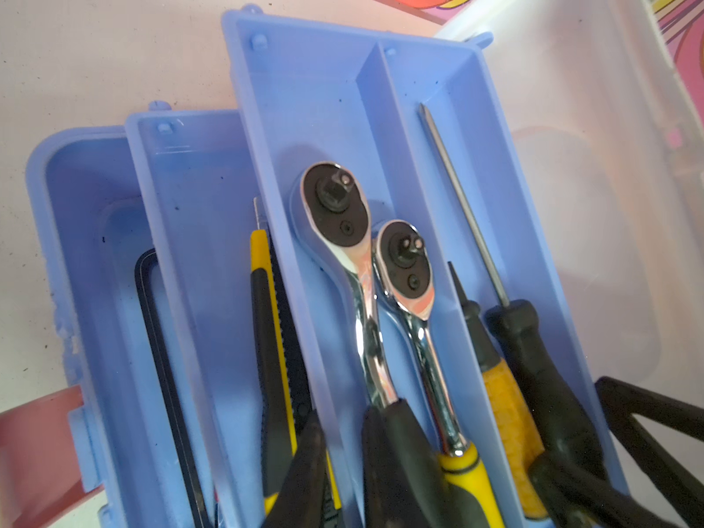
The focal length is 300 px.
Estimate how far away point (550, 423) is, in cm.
12.1
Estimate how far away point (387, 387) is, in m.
0.102
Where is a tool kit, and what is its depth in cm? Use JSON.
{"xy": [286, 250], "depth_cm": 8.9}
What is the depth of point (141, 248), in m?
0.200
